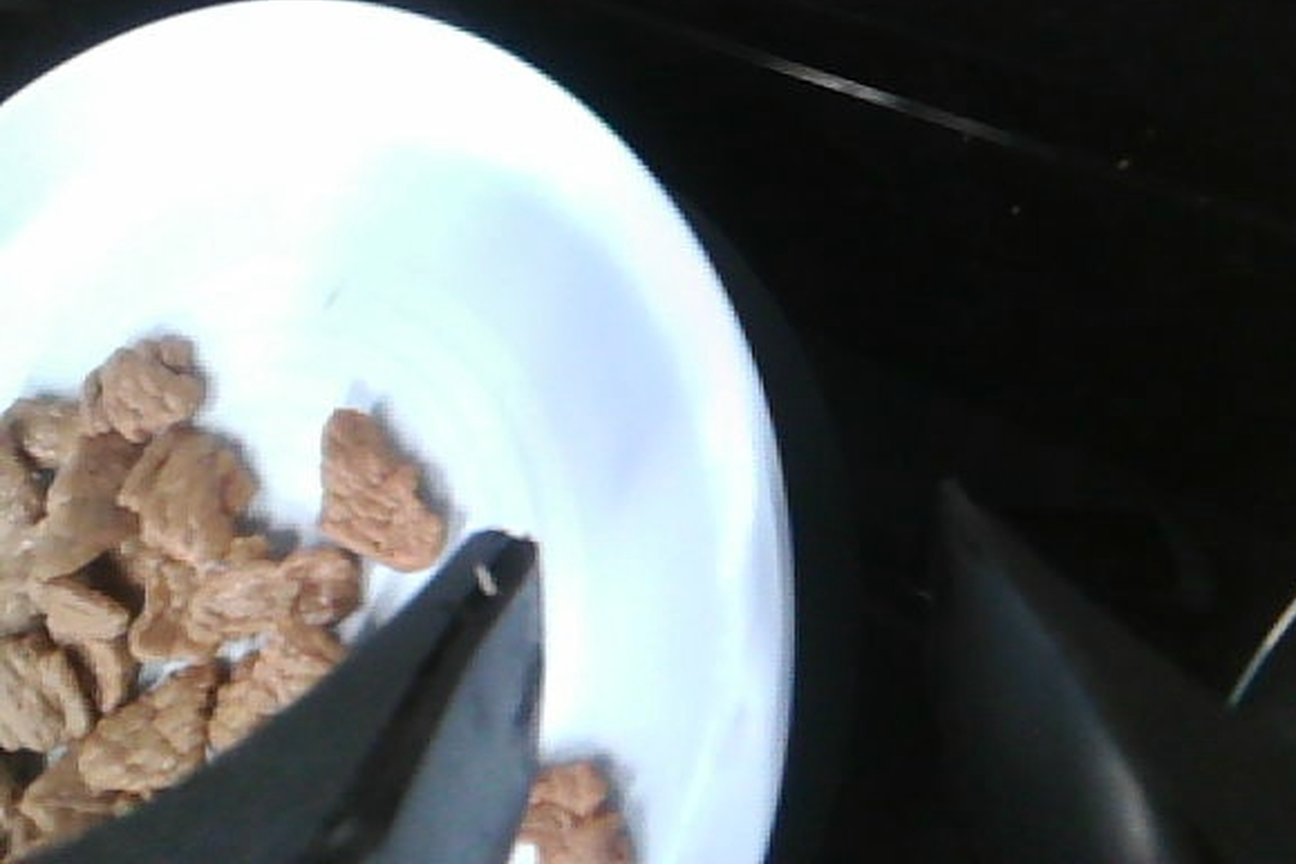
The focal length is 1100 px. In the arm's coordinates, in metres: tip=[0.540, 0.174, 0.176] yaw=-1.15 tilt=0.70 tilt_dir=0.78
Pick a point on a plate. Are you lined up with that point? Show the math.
Plate: pixel (330, 191)
Going straight down, the gripper lands at: (787, 607)
Error right in the image ≈ -0.078 m
Error up in the image ≈ 0.069 m
Image right, in the arm's axes = (cos(yaw), sin(yaw)) = (cos(-1.15), sin(-1.15)) = (0.408, -0.913)
Image up, in the arm's axes = (-sin(yaw), cos(yaw)) = (0.913, 0.408)
Move = error right * image right + error up * image up = -0.078 * (0.408, -0.913) + 0.069 * (0.913, 0.408) = (0.031, 0.099) m
Target = tip + move = (0.540, 0.174) + (0.031, 0.099) = (0.571, 0.273) m
Length of the move = sqrt(0.031^2 + 0.099^2) = 0.104 m
Lined up (within 0.02 m)? 0.104 >= 0.02, so no
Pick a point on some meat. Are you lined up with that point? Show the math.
Meat: pixel (146, 388)
Going straight down, the gripper lands at: (787, 607)
Error right in the image ≈ -0.110 m
Error up in the image ≈ 0.037 m
Image right, in the arm's axes = (cos(yaw), sin(yaw)) = (cos(-1.15), sin(-1.15)) = (0.408, -0.913)
Image up, in the arm's axes = (-sin(yaw), cos(yaw)) = (0.913, 0.408)
Move = error right * image right + error up * image up = -0.110 * (0.408, -0.913) + 0.037 * (0.913, 0.408) = (-0.011, 0.116) m
Target = tip + move = (0.540, 0.174) + (-0.011, 0.116) = (0.529, 0.290) m
Length of the move = sqrt((-0.011)^2 + 0.116^2) = 0.117 m
Lined up (within 0.02 m)? 0.117 >= 0.02, so no
